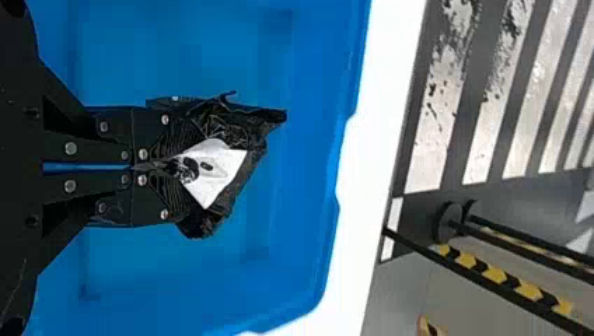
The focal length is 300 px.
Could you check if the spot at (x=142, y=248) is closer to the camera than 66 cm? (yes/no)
Yes

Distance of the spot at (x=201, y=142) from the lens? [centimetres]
16.0 cm

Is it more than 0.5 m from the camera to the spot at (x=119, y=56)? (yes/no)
No

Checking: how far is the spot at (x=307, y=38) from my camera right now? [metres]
0.286 m

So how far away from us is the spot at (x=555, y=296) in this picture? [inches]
69.9 in

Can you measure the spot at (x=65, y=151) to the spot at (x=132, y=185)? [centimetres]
3.4 cm

